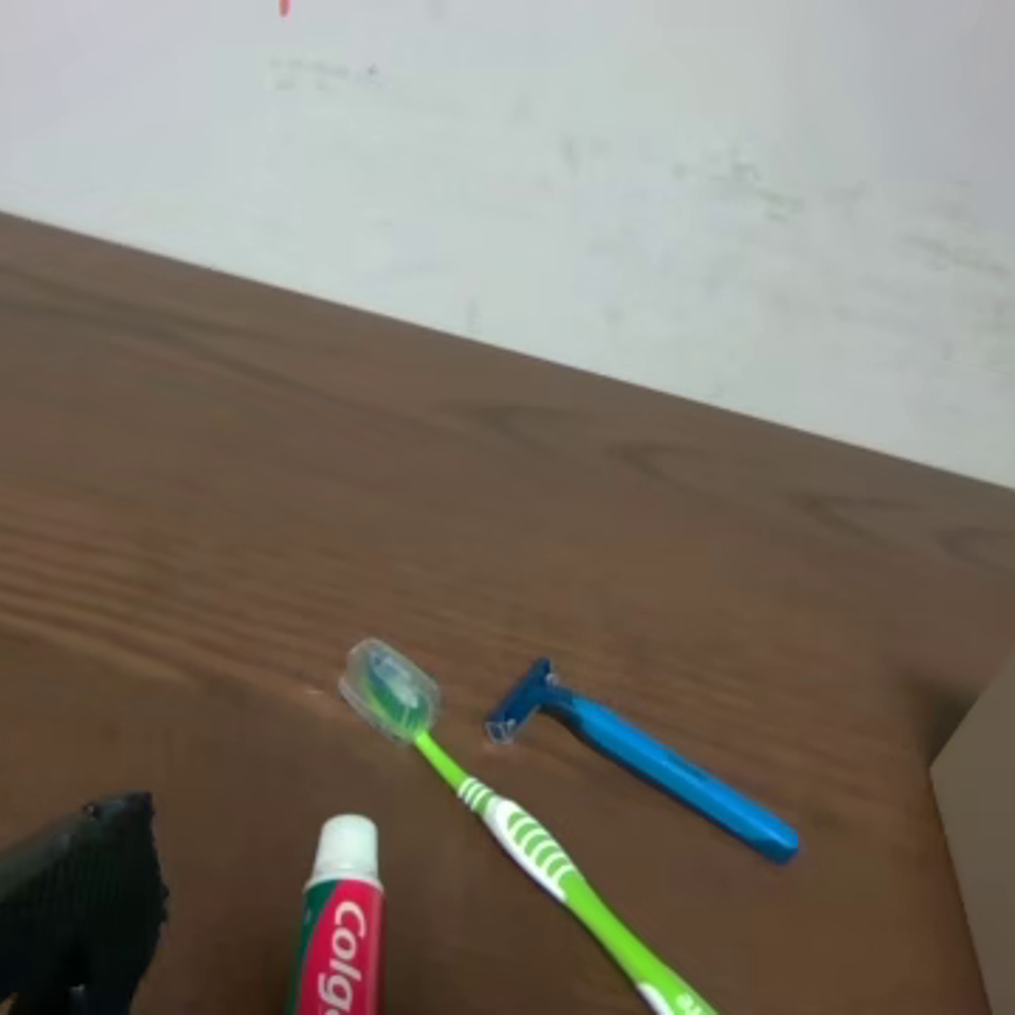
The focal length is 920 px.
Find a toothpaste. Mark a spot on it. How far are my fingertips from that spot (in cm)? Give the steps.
Where the fingertips would meet: at (571, 835), depth ≈ 9.5 cm
Toothpaste: at (342, 892), depth ≈ 23.9 cm
Ahead = object depth - fingertip depth = 23.9 - 9.5 = 14.4 cm
Right of the fingertips ≈ -6.2 cm
Down from the fingertips ≈ 6.6 cm
Distance = √(ahead² + right² + down²) = √(14.4² + (-6.2)² + 6.6²) = 17.0 cm
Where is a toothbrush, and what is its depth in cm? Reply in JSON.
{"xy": [387, 689], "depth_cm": 31.5}
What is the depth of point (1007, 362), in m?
0.602
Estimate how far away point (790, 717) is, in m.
0.381
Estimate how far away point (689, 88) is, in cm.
52.6
